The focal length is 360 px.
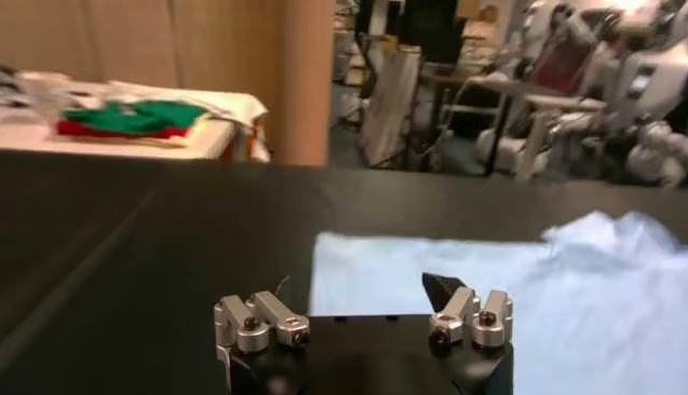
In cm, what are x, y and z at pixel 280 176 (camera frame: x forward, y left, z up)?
(59.1, 10.6, 3.5)

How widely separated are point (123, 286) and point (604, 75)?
2.332 meters

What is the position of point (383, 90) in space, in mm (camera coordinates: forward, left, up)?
(2796, -316, 846)

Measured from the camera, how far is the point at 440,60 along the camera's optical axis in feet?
9.947

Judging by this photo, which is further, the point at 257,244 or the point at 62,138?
the point at 62,138

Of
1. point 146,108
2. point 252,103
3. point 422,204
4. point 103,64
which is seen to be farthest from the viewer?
point 103,64

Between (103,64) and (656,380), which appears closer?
(656,380)

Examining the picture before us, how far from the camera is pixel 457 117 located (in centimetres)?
390.6

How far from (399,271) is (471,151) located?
10.667 feet

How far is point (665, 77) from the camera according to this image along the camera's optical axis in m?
1.594

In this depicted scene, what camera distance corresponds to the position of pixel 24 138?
2.101ft

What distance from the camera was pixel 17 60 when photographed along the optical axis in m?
1.597

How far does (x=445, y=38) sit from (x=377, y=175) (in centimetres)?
174.2

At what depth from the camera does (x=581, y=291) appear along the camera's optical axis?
1.282ft

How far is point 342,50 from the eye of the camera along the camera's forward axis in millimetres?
5472

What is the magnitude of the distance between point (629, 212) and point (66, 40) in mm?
2214

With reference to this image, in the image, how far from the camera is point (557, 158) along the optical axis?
3386 mm

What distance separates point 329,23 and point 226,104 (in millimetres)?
617

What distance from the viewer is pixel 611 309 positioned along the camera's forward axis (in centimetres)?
36.9

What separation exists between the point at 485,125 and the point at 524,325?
3915 mm

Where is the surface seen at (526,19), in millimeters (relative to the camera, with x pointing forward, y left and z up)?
(2601, -1352, 1313)

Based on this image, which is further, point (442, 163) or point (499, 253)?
point (442, 163)

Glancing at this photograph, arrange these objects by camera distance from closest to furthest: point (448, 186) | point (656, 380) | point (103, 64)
point (656, 380), point (448, 186), point (103, 64)
